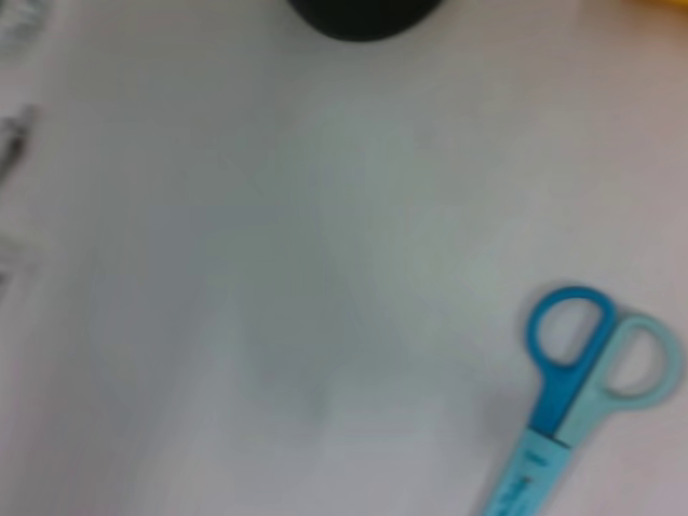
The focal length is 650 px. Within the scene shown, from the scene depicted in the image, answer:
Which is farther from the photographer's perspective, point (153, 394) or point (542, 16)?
point (153, 394)

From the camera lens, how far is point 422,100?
0.258 meters

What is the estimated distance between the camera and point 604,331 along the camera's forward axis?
234 millimetres

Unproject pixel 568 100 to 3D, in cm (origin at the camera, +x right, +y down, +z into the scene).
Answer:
(8.3, -5.8, 24.2)

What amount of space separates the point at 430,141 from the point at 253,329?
106mm

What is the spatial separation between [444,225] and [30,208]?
0.192m

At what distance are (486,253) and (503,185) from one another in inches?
1.05

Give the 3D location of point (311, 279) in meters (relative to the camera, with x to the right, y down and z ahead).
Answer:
(-0.013, 0.009, 0.267)

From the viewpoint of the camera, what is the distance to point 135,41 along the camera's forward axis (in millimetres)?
295

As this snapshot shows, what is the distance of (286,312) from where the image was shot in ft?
0.885

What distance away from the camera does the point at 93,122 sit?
0.300m

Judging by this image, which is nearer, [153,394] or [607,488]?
[607,488]

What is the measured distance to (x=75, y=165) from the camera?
0.989 feet

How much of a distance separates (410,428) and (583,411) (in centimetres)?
6.4

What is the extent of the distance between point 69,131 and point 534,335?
0.730ft

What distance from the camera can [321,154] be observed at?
26.8 cm

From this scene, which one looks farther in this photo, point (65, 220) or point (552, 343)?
point (65, 220)

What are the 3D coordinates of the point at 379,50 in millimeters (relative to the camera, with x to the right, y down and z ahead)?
(14, -83, 263)

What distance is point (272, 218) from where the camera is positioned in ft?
0.896

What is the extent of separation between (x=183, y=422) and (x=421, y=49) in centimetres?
18.3

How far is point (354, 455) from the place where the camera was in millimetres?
260
